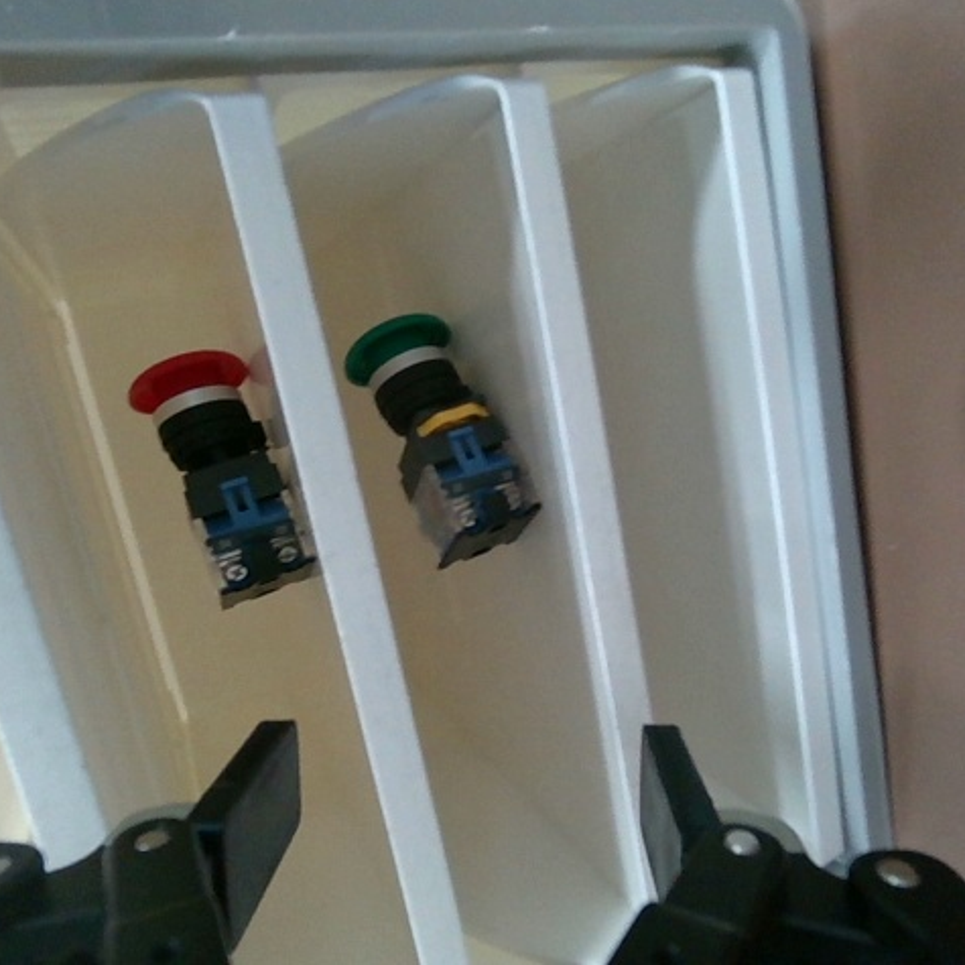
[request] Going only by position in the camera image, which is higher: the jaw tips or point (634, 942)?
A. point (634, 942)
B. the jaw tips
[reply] B
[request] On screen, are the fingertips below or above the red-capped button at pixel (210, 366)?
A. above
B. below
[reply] B
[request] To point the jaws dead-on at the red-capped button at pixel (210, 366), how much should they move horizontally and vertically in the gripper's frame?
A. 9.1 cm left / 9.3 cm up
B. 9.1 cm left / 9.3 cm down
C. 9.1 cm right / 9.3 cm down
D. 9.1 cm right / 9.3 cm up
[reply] A
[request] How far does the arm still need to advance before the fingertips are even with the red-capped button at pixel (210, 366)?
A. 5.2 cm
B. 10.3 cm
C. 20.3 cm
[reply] B
